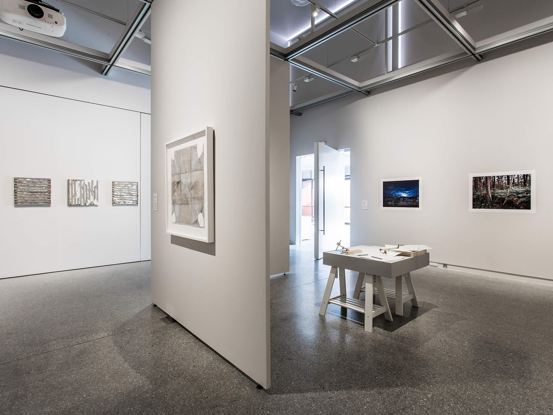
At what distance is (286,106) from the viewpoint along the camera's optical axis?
5415 mm

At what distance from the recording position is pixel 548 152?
4417mm

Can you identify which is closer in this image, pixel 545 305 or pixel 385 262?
pixel 385 262

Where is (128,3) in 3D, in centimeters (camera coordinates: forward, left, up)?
(579, 282, 390)

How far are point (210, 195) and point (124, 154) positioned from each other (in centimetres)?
474

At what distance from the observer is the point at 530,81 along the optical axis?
4576 mm

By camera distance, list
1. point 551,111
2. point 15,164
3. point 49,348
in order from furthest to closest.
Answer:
point 15,164 → point 551,111 → point 49,348

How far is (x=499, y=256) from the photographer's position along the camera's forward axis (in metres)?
4.91

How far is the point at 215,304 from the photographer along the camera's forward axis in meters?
2.57

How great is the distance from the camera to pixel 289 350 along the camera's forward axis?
2611mm

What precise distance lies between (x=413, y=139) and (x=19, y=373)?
261 inches

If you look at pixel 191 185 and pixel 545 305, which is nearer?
pixel 191 185

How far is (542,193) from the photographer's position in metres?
4.46

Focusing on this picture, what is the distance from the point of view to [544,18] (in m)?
4.17

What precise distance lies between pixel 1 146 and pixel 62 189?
108 centimetres

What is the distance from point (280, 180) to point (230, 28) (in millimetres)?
3057

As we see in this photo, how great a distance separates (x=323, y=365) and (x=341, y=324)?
854 mm

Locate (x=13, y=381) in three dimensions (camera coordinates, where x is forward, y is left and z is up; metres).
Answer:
(2.27, 1.94, -1.29)

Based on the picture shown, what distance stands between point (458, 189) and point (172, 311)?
17.1ft

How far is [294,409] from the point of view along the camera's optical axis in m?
1.86

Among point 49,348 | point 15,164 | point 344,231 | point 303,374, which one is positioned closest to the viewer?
point 303,374

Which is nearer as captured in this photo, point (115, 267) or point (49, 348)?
point (49, 348)

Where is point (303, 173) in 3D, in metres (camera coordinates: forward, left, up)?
(12.01, -1.11, 1.37)
